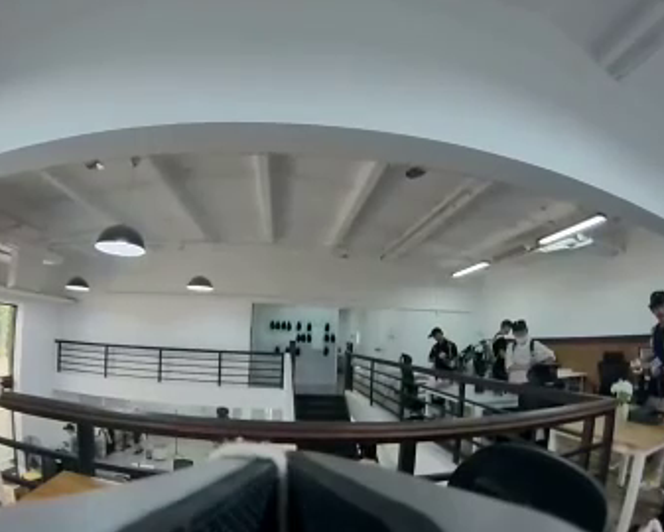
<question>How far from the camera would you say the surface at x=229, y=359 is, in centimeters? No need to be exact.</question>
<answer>It's 561 cm away.</answer>
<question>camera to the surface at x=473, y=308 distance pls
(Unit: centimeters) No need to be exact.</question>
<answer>The depth is 635 cm.</answer>
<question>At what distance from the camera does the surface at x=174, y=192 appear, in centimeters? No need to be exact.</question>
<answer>About 400 cm from the camera.</answer>
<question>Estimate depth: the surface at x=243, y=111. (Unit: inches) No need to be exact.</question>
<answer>The camera is 45 in from the surface at x=243, y=111.</answer>
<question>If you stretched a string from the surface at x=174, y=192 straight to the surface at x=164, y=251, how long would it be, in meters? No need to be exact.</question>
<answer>They're about 2.22 m apart.</answer>
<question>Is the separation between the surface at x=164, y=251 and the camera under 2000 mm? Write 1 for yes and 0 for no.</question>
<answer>0</answer>
